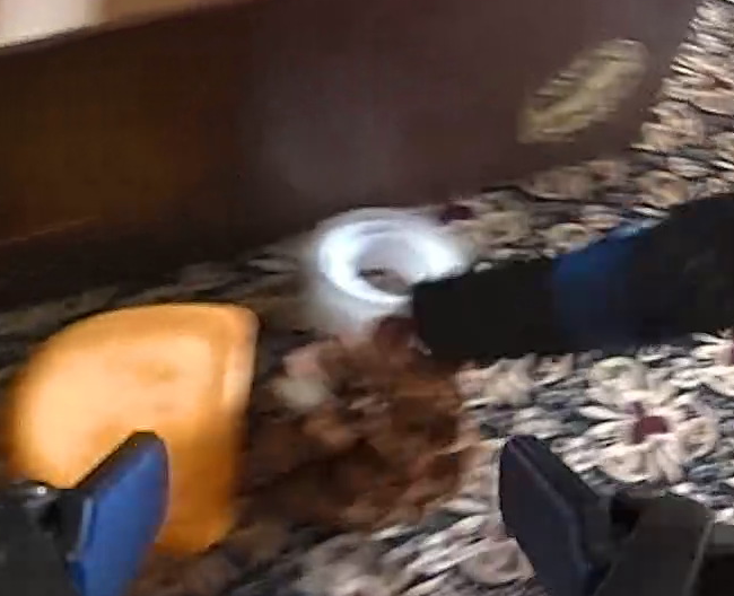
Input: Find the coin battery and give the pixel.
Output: I don't see the coin battery anywhere in the frame.
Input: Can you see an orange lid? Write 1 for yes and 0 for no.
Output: 1
